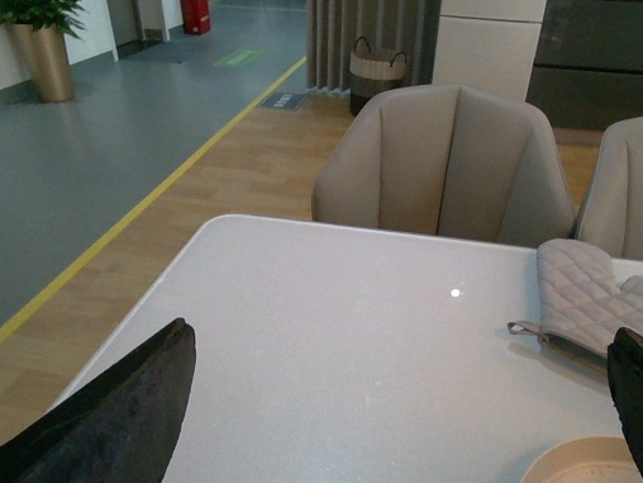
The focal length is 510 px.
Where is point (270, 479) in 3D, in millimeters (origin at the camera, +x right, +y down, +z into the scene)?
(-44, 206, 443)

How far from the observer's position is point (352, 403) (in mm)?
514

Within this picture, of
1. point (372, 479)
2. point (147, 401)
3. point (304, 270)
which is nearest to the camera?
point (147, 401)

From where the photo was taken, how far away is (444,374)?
546mm

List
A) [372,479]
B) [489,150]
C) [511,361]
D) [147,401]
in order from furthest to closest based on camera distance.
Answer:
[489,150] > [511,361] > [372,479] > [147,401]

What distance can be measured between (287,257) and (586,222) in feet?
1.62

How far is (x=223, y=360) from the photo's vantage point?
57.4cm

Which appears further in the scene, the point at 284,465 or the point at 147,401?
the point at 284,465

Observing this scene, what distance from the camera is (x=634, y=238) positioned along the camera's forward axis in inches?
33.02

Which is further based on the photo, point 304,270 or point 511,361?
point 304,270

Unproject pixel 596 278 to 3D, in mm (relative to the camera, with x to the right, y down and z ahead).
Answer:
(366, 49, 648)

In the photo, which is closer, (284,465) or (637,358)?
(637,358)

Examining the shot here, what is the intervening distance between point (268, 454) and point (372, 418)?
4.14 inches

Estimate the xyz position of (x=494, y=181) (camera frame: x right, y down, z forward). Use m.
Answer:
(0.300, -0.103, 0.857)

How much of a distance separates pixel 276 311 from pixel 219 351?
3.73 inches

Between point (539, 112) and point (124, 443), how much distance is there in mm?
890

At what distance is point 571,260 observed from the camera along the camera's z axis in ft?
2.23

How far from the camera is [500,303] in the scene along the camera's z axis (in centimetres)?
65.3

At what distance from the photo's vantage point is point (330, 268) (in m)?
0.73

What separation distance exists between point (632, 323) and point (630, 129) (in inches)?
15.65

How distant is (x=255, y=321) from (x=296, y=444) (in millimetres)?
192

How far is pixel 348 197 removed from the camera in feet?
2.91

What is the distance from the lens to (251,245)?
791mm
